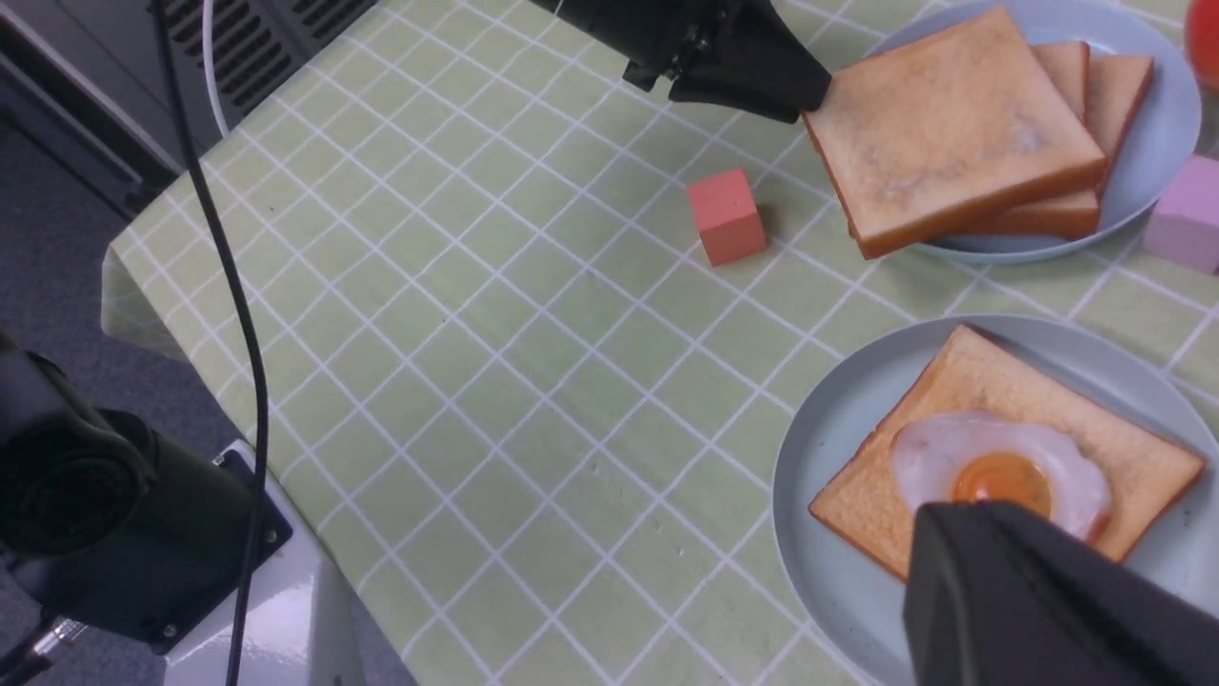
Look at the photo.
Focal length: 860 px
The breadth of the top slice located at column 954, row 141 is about 115 mm.
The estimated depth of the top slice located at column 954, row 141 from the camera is 435 mm.
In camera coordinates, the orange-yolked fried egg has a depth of 382 mm.
